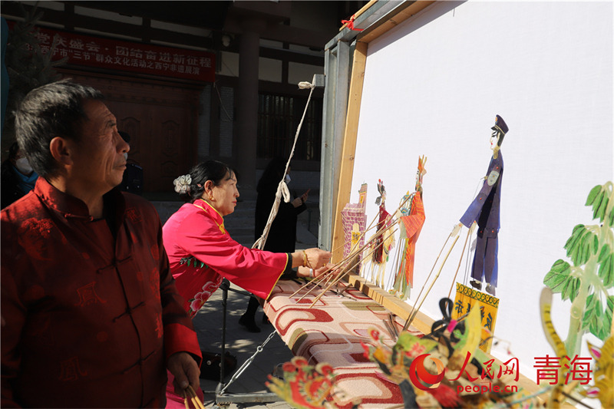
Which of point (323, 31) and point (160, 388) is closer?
point (160, 388)

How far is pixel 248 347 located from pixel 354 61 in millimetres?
2391

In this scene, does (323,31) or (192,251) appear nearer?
(192,251)

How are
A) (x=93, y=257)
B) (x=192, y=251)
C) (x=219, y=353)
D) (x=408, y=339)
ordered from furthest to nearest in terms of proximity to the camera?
(x=219, y=353) → (x=192, y=251) → (x=93, y=257) → (x=408, y=339)

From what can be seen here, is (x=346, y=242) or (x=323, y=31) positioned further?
(x=323, y=31)

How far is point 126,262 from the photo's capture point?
44.2 inches

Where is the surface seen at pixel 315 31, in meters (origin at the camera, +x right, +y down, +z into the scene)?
(0.18, -3.54, 8.90)

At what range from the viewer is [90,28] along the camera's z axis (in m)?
7.46

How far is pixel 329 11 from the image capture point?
32.0 ft

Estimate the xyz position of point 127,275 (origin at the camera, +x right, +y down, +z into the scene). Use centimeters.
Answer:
(-46, 18, 111)

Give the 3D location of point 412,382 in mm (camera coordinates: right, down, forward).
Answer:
(188, 316, 774)

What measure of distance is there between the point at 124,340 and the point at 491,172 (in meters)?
1.05

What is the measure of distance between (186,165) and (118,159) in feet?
26.1

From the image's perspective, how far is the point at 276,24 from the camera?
817cm

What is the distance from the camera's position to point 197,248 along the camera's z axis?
6.54ft

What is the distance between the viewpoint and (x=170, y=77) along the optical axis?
317 inches

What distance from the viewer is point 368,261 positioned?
2.06 metres

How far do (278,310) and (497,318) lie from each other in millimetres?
854

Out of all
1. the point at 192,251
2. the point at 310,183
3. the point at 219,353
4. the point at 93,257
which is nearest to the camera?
the point at 93,257

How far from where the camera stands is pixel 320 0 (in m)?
9.62

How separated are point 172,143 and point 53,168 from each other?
787 cm

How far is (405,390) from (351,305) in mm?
1019

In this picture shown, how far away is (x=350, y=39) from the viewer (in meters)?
2.21
